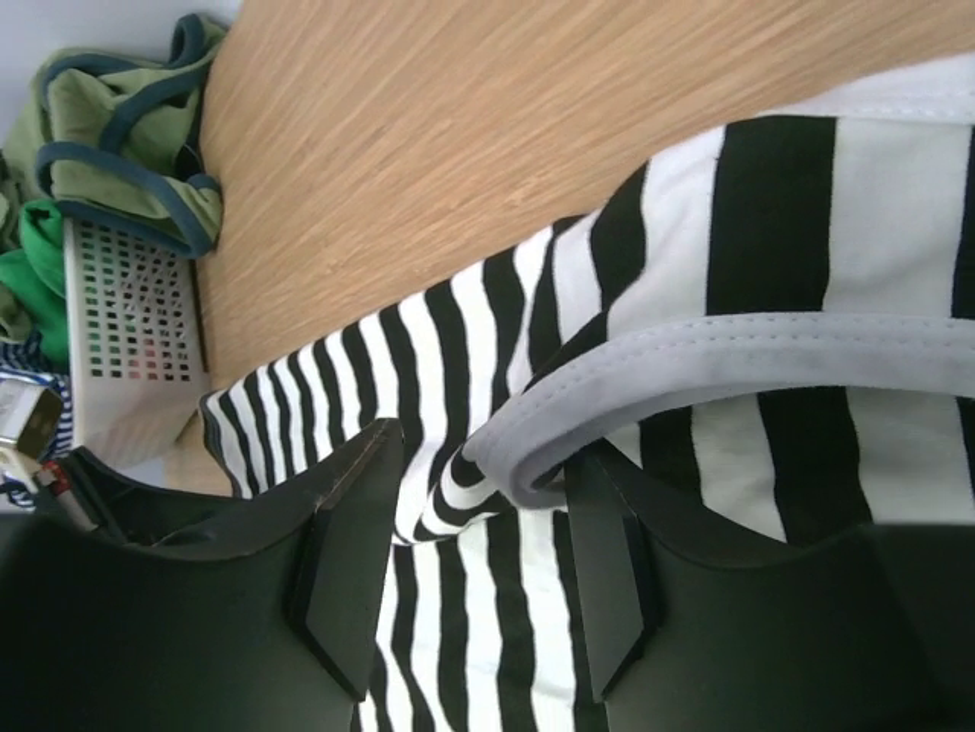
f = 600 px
Before I do anything, I need to know how wide the white slotted basket is.
A: 19.0 cm
B: 10.2 cm
B
How far off is the white slotted basket from whoever took this picture?
A: 10.6 cm
B: 22.7 cm
C: 48.3 cm
C
how far the white slotted basket at (140, 380) from the teal cloth at (32, 270)
A: 24.2 cm
B: 12.9 cm
C: 6.9 cm
B
Tell me the distance between the camera and the teal cloth at (32, 270).
A: 128.2 cm
B: 79.0 cm
C: 48.7 cm
C
